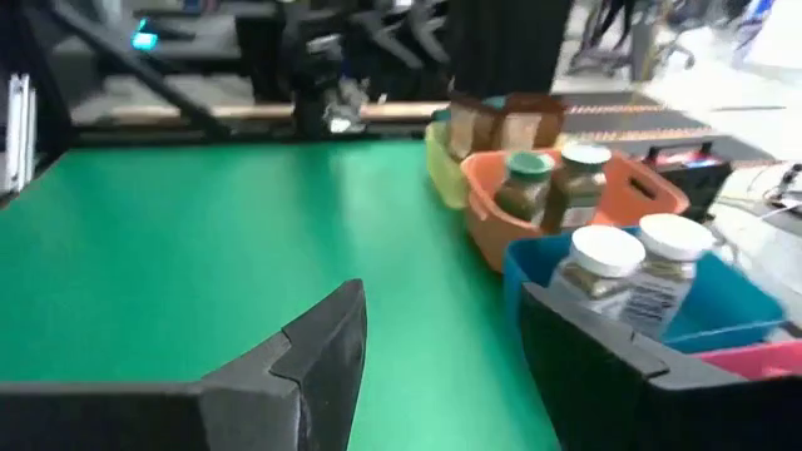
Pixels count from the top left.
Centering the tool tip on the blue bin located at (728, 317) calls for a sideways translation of 10.4 inches right.
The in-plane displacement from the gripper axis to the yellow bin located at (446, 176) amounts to 1.5 inches right and 2.4 inches down.
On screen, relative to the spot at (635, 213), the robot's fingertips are lower.
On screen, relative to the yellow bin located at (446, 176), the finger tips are lower.
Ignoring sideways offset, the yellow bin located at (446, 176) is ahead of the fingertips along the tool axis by 15.7 inches.
